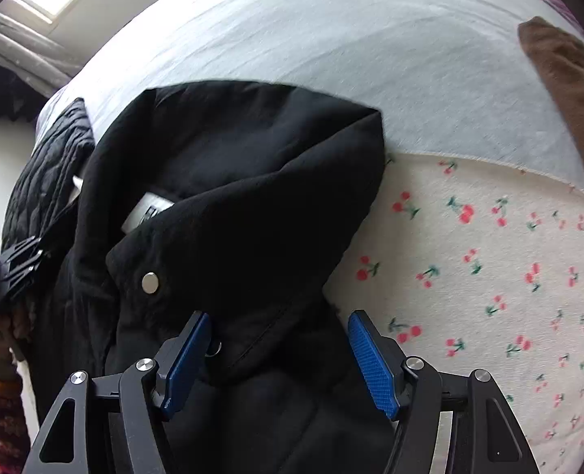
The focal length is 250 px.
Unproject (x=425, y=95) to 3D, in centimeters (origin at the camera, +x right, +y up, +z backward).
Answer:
(9.8, 10.3, -14.1)

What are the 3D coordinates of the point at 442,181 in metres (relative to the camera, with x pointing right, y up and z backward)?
(0.089, 0.034, -0.127)

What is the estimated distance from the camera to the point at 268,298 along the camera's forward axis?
0.376 ft

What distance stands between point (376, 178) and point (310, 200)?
1.61 inches

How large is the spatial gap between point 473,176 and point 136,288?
20.6cm

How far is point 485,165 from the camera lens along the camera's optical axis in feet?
0.394

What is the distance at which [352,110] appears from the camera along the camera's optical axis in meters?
0.134

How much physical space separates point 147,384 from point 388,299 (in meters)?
0.114

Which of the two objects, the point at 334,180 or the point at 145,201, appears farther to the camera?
the point at 145,201

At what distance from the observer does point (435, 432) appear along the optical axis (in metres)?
0.042

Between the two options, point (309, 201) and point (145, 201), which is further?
point (145, 201)

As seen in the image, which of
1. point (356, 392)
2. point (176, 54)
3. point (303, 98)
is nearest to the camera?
point (356, 392)

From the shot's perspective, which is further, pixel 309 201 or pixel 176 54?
pixel 176 54

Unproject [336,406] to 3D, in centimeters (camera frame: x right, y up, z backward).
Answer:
(2.4, -8.6, -10.5)

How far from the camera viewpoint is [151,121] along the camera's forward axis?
0.548 ft

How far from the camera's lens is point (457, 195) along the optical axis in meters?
0.122

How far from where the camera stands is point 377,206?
0.133 metres

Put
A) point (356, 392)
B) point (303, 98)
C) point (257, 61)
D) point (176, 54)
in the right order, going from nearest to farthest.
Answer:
point (356, 392) → point (303, 98) → point (257, 61) → point (176, 54)

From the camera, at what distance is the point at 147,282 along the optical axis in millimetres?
111

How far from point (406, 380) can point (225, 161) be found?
150 mm

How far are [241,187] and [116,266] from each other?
88mm

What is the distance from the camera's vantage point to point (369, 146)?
0.398 feet

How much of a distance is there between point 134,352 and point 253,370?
0.075 metres
